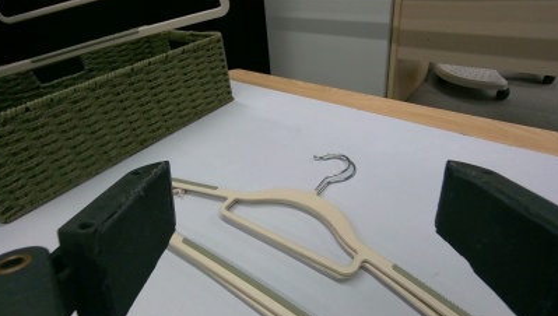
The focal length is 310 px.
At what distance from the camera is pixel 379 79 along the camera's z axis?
5.033ft

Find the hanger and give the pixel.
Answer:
(297,224)

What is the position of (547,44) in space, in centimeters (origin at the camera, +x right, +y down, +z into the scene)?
(96.4, -41.0, 108.3)

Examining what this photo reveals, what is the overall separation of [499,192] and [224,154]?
37.4 cm

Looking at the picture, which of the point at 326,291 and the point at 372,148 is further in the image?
the point at 372,148

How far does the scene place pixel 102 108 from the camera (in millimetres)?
396

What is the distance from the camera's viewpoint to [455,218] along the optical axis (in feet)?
0.287

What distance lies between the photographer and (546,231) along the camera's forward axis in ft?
0.201

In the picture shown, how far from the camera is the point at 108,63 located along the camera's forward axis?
0.614m

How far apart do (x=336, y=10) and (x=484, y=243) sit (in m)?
1.585

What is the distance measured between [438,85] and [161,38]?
1725 millimetres

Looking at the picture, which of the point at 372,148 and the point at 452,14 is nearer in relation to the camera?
the point at 372,148

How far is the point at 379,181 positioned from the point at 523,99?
5.744 feet

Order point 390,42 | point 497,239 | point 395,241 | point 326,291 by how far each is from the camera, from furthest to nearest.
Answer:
point 390,42
point 395,241
point 326,291
point 497,239

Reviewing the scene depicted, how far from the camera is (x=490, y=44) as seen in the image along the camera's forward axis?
1.189 meters

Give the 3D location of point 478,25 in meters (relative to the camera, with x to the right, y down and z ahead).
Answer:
(0.785, -0.519, 1.180)

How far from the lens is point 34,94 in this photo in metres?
0.538

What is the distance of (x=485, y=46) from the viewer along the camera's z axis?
3.941 ft
